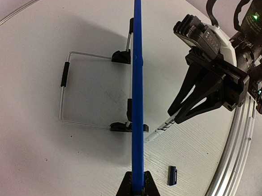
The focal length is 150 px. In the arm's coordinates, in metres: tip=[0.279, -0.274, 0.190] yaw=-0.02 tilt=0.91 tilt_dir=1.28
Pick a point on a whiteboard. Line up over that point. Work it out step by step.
Whiteboard: at (137, 84)
Where the gripper would land: (106, 166)
Offset right in the picture: about -0.012 m (as if seen from straight overhead; perspective puts the point's pixel right of the landing spot)
Offset up in the picture: about 0.051 m
Picture right, in the arm's axes = (cos(yaw), sin(yaw)) = (cos(-0.02), sin(-0.02)) = (1.000, -0.020)
Picture up, in the arm's axes = (-sin(yaw), cos(yaw)) = (0.020, 1.000)
Move = offset right * picture right + offset up * picture up = -0.012 * (1.000, -0.020) + 0.051 * (0.020, 1.000) = (-0.011, 0.051) m
New position = tip + move = (0.279, -0.274) + (-0.011, 0.051) = (0.268, -0.223) m
Length of the move = sqrt((-0.011)^2 + 0.051^2) = 0.052 m
Lined up before the move (within 0.02 m)? 0.052 >= 0.02, so no
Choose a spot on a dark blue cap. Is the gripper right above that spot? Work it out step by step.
Dark blue cap: at (172, 175)
Where the gripper would land: (106, 166)
Offset right in the picture: about 0.133 m
Offset up in the picture: about -0.021 m
Picture right, in the arm's axes = (cos(yaw), sin(yaw)) = (cos(-0.02), sin(-0.02)) = (1.000, -0.020)
Picture up, in the arm's axes = (-sin(yaw), cos(yaw)) = (0.020, 1.000)
Move = offset right * picture right + offset up * picture up = 0.133 * (1.000, -0.020) + (-0.021) * (0.020, 1.000) = (0.133, -0.024) m
New position = tip + move = (0.279, -0.274) + (0.133, -0.024) = (0.412, -0.298) m
Length of the move = sqrt(0.133^2 + (-0.024)^2) = 0.135 m
Lined up (within 0.02 m)? 0.135 >= 0.02, so no
